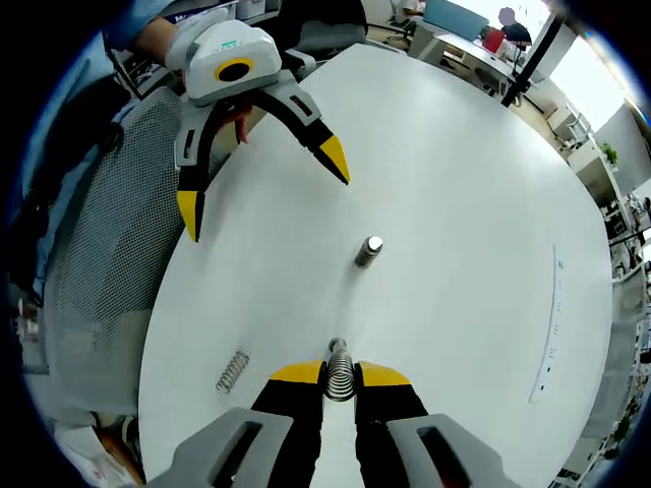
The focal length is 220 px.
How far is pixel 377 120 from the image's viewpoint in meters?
0.287

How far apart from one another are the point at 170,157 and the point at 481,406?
0.529 m

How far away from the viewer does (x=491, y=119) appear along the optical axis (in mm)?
335

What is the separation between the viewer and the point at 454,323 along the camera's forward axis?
0.706ft

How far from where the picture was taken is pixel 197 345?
0.632ft

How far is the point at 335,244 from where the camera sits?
23.0 cm

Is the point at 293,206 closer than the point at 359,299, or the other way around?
the point at 359,299

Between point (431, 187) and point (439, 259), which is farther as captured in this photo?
point (431, 187)

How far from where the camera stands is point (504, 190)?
0.273 meters

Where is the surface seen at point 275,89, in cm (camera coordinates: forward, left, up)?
(14.6, 5.4, 15.3)

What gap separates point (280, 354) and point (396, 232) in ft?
0.599

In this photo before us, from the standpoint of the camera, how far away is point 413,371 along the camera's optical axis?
0.200 meters

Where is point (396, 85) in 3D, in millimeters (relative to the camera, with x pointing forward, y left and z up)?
(325, -126, 355)

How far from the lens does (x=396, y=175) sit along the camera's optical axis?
0.850 ft

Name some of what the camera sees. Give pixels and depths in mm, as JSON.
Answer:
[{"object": "spring", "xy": [339, 374], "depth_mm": 96}]

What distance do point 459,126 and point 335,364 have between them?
17.25 inches

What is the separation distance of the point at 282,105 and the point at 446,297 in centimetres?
26.3

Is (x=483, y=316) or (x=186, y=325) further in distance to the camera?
(x=483, y=316)
